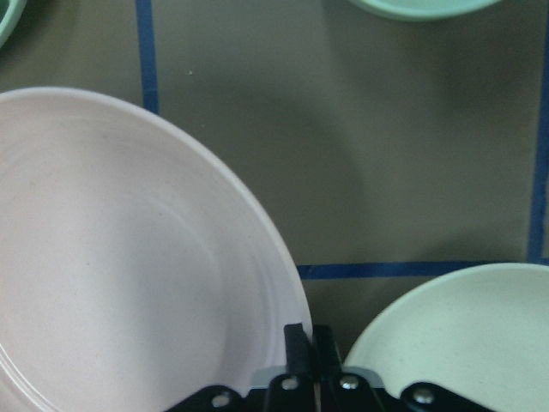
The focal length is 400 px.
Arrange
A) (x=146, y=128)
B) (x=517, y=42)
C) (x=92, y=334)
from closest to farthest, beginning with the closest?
1. (x=146, y=128)
2. (x=92, y=334)
3. (x=517, y=42)

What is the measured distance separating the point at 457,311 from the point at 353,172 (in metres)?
0.11

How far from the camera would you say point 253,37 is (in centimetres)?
25.7

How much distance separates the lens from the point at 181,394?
7.79 inches

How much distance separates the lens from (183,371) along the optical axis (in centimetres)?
19.9

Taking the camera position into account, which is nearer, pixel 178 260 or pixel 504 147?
pixel 178 260

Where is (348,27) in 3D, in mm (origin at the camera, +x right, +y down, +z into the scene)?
(42, -112, 252)

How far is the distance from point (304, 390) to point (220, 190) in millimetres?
104

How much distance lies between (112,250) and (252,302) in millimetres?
74

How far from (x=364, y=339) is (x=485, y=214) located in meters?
0.12

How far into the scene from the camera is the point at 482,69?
25.2 centimetres

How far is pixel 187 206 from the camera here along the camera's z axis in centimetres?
19.6

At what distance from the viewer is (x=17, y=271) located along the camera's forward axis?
200 millimetres

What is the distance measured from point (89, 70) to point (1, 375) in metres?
0.19

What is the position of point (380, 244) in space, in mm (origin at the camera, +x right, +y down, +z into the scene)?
(68, 27, 275)

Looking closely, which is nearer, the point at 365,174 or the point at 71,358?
the point at 71,358

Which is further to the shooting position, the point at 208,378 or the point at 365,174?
the point at 365,174

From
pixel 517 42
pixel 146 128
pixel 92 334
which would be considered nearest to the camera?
pixel 146 128

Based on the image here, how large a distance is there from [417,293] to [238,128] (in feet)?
0.52

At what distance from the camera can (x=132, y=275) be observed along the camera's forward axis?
0.655 ft

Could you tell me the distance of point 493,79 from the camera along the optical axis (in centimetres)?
25.3

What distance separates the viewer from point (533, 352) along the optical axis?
10.41 inches

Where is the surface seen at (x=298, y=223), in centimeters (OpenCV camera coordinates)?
(1.2, 1.3, 27.7)
